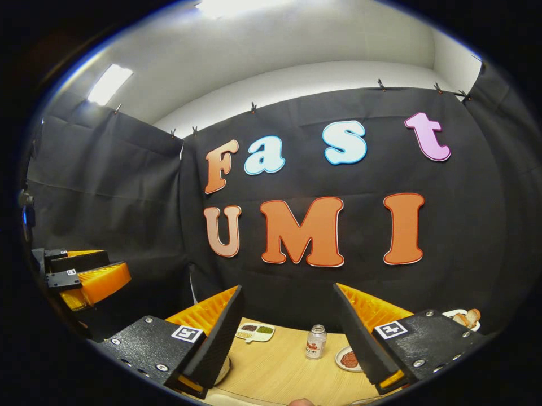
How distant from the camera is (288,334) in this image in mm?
572

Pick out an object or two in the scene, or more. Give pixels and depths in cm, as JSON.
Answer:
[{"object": "small bottle", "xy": [315, 341], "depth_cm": 36.0}]

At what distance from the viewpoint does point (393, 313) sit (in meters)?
0.07

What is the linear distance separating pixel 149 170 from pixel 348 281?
1.32 m

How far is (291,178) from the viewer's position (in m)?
0.78

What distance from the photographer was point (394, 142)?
584 mm

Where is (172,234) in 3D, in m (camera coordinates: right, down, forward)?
(-0.644, 0.229, 1.035)

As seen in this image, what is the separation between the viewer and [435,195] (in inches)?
18.80

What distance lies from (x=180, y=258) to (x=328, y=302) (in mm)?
925

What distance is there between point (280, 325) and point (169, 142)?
1511 mm

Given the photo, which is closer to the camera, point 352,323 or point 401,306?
point 352,323

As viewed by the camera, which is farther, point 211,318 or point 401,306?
point 401,306

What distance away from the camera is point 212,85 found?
4.338 feet

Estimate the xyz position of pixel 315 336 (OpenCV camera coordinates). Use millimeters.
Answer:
(117, 438, 370)

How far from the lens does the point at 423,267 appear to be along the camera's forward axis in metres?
0.46

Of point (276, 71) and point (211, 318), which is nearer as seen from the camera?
point (211, 318)

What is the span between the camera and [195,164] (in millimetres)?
1135

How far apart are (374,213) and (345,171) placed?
0.23 m
